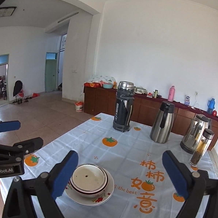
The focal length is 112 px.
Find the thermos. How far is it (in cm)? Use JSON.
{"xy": [124, 107], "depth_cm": 71.7}
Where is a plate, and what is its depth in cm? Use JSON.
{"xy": [103, 197], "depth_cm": 29.1}
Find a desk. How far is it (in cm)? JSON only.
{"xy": [132, 147], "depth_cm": 62.2}
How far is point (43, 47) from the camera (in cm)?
379.6
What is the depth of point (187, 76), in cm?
211.4
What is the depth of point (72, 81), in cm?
358.3
